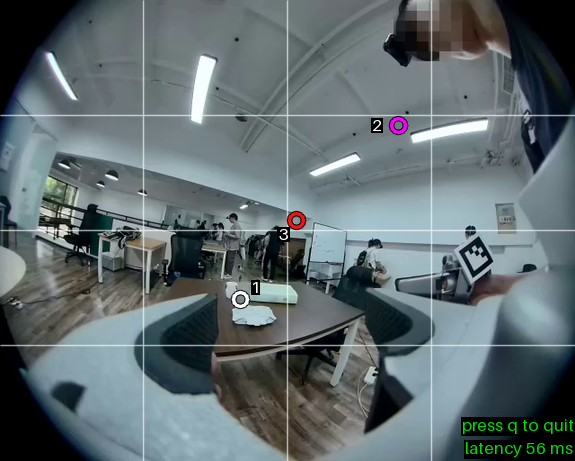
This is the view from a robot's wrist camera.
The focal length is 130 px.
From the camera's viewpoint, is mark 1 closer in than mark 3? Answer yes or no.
Yes.
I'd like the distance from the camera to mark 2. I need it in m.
About 1.64 m.
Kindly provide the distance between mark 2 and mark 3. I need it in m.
About 4.39 m.
